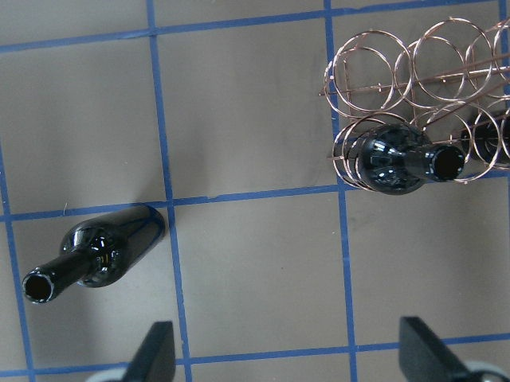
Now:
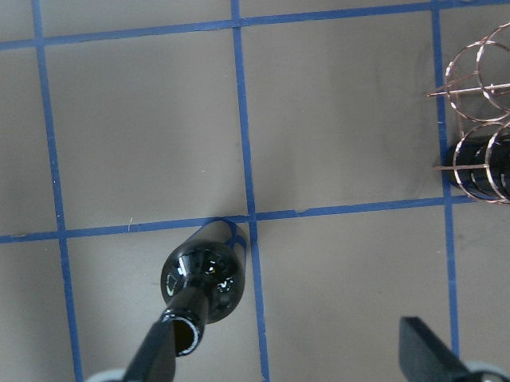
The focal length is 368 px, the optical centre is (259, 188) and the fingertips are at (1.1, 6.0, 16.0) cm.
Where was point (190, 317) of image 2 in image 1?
[52, 274]
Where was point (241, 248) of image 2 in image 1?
[155, 229]
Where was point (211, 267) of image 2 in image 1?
[101, 242]
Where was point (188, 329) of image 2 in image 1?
[46, 284]
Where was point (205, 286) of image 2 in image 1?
[90, 255]
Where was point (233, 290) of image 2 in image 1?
[119, 260]
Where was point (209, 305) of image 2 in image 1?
[89, 269]
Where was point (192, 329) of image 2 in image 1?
[49, 285]
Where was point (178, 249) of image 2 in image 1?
[77, 225]
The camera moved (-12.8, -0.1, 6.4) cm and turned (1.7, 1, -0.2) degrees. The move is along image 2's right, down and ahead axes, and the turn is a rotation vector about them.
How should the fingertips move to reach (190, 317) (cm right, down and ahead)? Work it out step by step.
Same point in image 1: (52, 274)
Lens distortion: small
Corrected for the turn = (52, 274) rotated by (-1.7, -1, 0.2) degrees = (42, 286)
Disparity in x = 42 − 190 = -148 px
Pixels from centre = 42 − 259 = -217 px
Depth = (focal length × move right − pixels from centre × move ahead) / disparity = (368 × (-12.8) − (-217) × 6.4) / (-148) = (-4710.4 − (-1388.8)) / (-148) = -3321.6 / (-148) = 22.4 cm
Right of the camera = (x − centre x) × depth / focal length = (190 − 259) × 22.4 / 368 = -4.2 cm
Down from the camera = (y − centre y) × depth / focal length = (317 − 188) × 22.4 / 368 = 7.9 cm
Offset = (right, down, depth) − fingertips = (-4.2, 7.9, 22.4) − (1.1, 6.0, 16.0) = (-5.3, 1.9, 6.4) cm
Is that point where the fingertips would close? no
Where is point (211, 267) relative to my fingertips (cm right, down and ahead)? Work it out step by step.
Same point in image 1: (101, 242)
Lens distortion: small
Corrected for the turn = (101, 242) rotated by (-1.7, -1, 0.2) degrees = (92, 253)
Disparity in x = 92 − 211 = -119 px
Pixels from centre = 92 − 259 = -167 px
Depth = (focal length × move right − pixels from centre × move ahead) / disparity = (368 × (-12.8) − (-167) × 6.4) / (-119) = (-4710.4 − (-1068.8)) / (-119) = -3641.6 / (-119) = 30.6 cm
Right of the camera = (x − centre x) × depth / focal length = (211 − 259) × 30.6 / 368 = -4.0 cm
Down from the camera = (y − centre y) × depth / focal length = (267 − 188) × 30.6 / 368 = 6.6 cm
Offset = (right, down, depth) − fingertips = (-4.0, 6.6, 30.6) − (1.1, 6.0, 16.0) = (-5.1, 0.6, 14.6) cm
Is that point where the fingertips would close? no
